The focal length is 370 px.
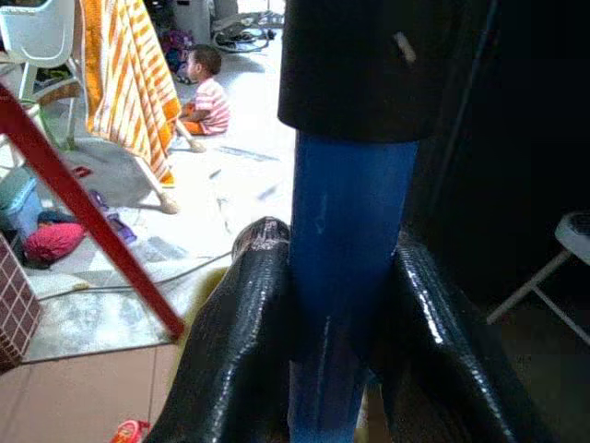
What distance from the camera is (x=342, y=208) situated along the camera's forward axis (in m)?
0.060

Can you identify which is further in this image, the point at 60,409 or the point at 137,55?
the point at 137,55

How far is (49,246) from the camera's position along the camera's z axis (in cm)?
116.9

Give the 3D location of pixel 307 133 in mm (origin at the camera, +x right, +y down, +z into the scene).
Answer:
(2, -13, 60)

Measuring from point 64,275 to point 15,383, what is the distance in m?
0.344

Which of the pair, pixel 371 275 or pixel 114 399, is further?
pixel 114 399

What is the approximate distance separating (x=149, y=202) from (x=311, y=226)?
152.0cm

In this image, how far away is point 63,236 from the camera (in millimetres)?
1206

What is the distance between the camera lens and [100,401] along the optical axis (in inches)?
33.37

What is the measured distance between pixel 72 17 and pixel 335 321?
1402 mm

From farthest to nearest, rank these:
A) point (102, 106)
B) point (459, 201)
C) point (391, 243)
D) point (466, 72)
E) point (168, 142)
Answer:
point (168, 142)
point (102, 106)
point (459, 201)
point (466, 72)
point (391, 243)

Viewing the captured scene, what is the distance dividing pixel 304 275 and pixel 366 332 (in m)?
0.019

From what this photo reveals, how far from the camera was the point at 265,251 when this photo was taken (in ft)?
0.246

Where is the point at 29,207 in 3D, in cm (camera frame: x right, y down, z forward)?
(-85.8, -2.9, 120.8)

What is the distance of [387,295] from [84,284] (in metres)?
1.245

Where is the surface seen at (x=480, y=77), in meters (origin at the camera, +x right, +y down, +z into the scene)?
(0.364, -0.271, 0.736)

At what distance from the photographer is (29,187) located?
121.2cm

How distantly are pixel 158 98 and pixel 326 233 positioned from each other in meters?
1.514

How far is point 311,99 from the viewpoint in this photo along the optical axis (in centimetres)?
5.7

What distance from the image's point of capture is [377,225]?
0.062 metres

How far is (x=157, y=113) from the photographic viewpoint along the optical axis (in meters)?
1.417

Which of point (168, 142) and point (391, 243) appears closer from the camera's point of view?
point (391, 243)

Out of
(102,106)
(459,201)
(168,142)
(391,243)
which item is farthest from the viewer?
(168,142)
